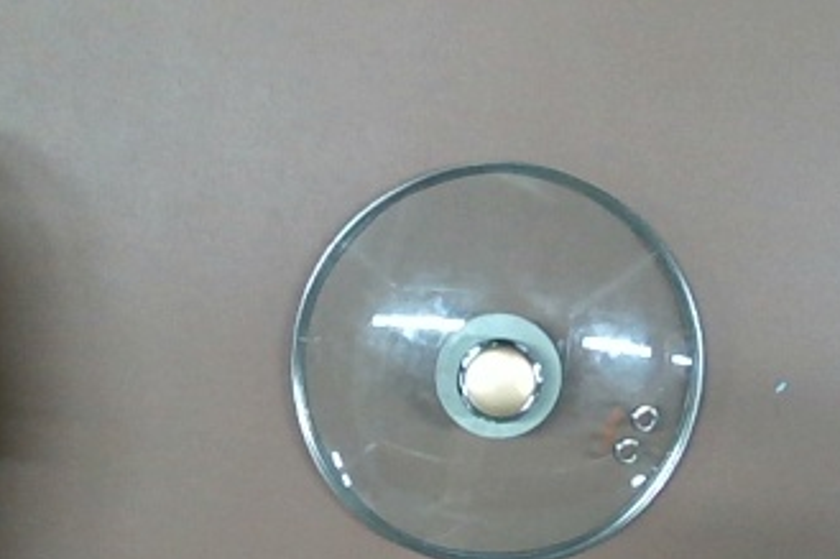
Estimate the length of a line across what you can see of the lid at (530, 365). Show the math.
Physical size ~ 24.2 cm
Edge pixels: (292, 365), (700, 365)
Size in the image = 700 - 292 = 408 px
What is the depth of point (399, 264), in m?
0.584
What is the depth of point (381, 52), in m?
0.570
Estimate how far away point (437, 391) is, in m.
0.551
